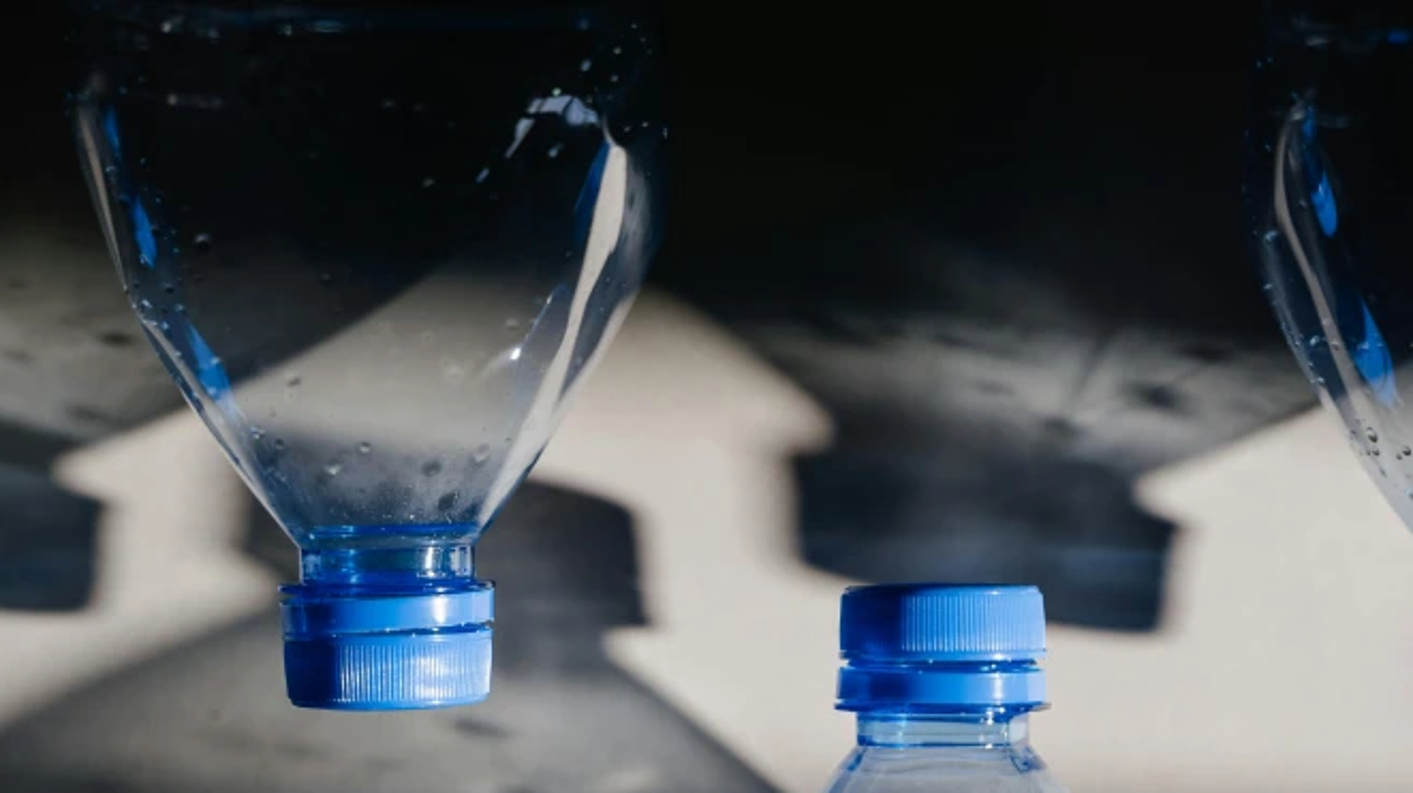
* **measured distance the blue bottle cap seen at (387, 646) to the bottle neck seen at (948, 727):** 0.090 m.
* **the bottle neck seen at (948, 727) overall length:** 0.026 m.
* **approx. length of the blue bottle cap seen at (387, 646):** 0.029 m.
